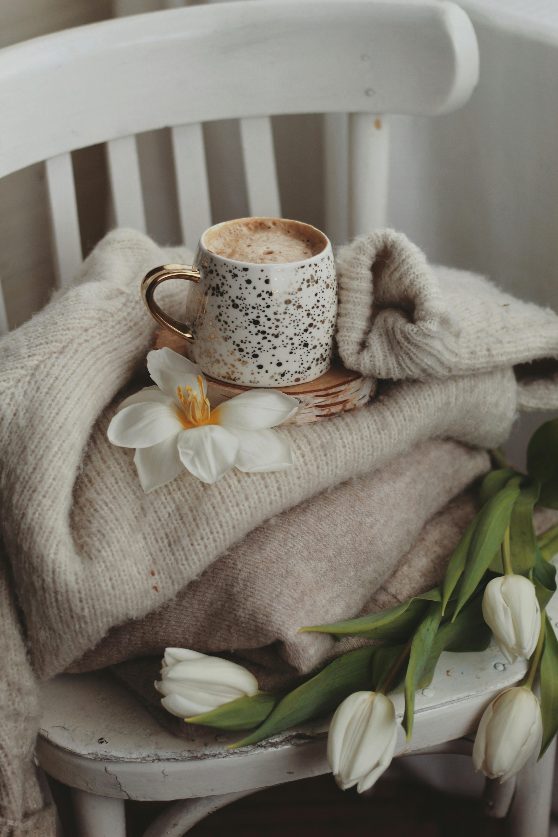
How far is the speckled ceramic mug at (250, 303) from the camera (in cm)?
105.0
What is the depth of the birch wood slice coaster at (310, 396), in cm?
107.8
